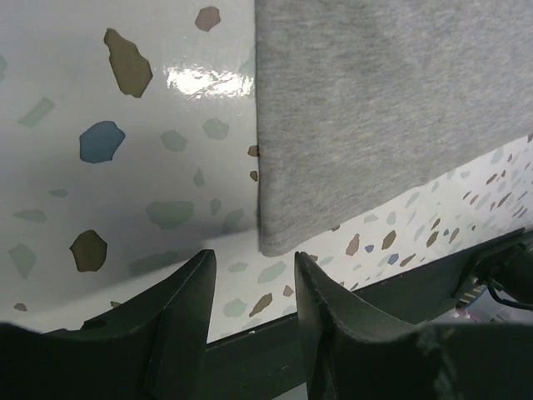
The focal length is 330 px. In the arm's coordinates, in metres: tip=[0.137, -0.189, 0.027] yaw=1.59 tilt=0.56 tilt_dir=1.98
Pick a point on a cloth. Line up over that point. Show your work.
Cloth: pixel (384, 93)
Spot straight below the gripper: (237, 234)
Error right in the image ≈ 0.081 m
Error up in the image ≈ 0.057 m
Image right, in the arm's axes = (cos(yaw), sin(yaw)) = (cos(1.59), sin(1.59)) = (-0.019, 1.000)
Image up, in the arm's axes = (-sin(yaw), cos(yaw)) = (-1.000, -0.019)
Move = error right × image right + error up × image up = 0.081 × (-0.019, 1.000) + 0.057 × (-1.000, -0.019) = (-0.059, 0.080) m
New position = tip + move = (0.137, -0.189) + (-0.059, 0.080) = (0.078, -0.109) m
Length of the move = √((-0.059)² + 0.080²) = 0.099 m
Lined up before the move (within 0.02 m)? 0.099 ≥ 0.02, so no
